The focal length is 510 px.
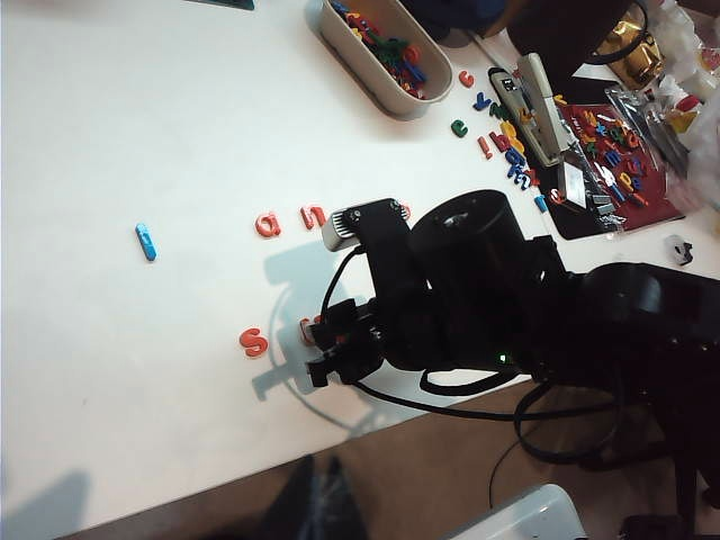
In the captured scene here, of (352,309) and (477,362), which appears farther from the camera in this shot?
(352,309)

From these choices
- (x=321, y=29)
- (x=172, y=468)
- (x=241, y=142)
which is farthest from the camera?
(x=321, y=29)

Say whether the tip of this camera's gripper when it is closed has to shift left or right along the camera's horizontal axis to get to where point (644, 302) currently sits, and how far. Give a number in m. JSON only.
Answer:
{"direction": "right", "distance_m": 0.147}

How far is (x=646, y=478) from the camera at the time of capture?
165.5 cm

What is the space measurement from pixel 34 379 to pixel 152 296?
0.321ft

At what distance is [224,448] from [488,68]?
2.143 ft

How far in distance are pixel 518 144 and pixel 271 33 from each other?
0.366m

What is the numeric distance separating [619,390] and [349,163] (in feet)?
1.265

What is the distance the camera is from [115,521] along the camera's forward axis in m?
0.347

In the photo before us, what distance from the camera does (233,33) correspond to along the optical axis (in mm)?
554

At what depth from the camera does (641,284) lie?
0.267m

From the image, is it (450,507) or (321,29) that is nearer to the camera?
(321,29)

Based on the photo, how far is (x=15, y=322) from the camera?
360 mm

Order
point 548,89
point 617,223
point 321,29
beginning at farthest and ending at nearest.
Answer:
point 617,223 > point 548,89 > point 321,29

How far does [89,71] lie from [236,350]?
28.2 cm

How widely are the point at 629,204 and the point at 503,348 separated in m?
0.619

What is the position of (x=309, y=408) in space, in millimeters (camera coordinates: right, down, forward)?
(-51, 119, 440)

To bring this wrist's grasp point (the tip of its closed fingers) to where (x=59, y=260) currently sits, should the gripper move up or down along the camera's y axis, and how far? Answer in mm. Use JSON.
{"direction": "up", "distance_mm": 46}

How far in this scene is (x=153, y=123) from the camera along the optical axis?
0.469 meters

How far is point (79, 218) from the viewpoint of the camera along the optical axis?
0.407m

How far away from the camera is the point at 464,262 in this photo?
0.275 metres

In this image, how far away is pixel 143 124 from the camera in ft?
1.520

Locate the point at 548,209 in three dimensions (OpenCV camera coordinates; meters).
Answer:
(0.248, -0.086, 0.711)

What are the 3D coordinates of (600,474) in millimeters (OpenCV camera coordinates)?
(706, 621, 1573)

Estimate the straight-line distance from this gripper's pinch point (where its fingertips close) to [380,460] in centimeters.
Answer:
111.6

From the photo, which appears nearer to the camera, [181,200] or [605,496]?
[181,200]

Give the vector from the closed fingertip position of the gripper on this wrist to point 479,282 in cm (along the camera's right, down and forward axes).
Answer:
(7.0, -3.2, 18.4)
